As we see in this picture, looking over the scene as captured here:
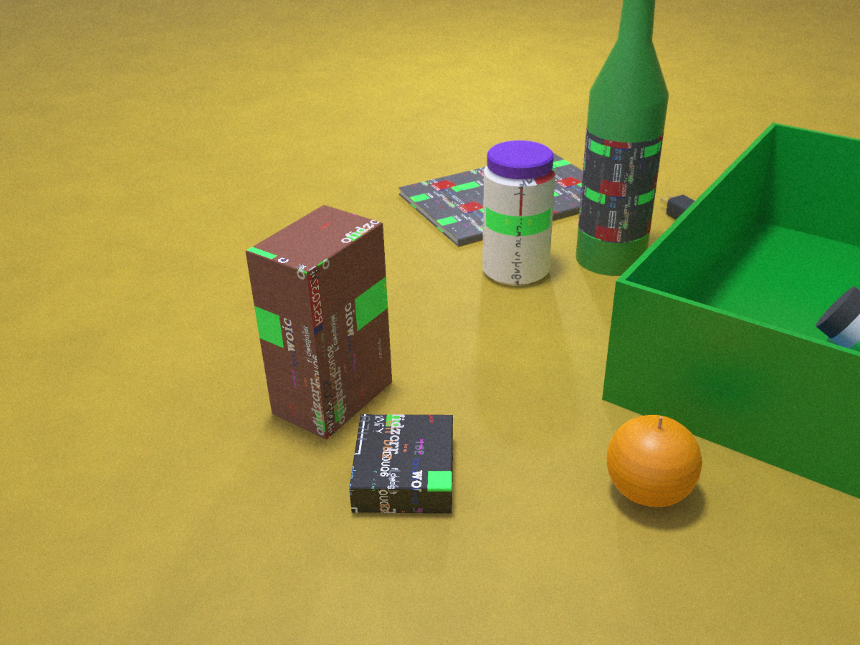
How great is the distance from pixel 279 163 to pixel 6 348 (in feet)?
1.555

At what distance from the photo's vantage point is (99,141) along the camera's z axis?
4.119ft

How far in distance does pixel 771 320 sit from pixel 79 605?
0.649 m

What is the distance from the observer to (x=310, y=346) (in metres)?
0.655

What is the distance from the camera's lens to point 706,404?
678 mm

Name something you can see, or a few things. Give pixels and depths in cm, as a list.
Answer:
- jar (518,212): 84.3 cm

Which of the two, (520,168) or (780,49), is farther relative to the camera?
(780,49)

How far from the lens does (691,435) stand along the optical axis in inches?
24.42

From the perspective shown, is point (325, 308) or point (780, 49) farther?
point (780, 49)

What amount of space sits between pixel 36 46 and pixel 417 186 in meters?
1.025

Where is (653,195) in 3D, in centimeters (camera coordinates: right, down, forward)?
(22.8, -13.0, 87.6)

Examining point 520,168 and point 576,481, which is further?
point 520,168

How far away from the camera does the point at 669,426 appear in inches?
24.26

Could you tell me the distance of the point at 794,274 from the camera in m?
0.898

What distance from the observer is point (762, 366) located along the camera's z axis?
0.633 meters

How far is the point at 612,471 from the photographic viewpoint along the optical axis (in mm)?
623

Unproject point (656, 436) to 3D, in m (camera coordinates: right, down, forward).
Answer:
(0.161, 0.081, 0.608)

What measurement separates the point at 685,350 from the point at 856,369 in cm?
12.2
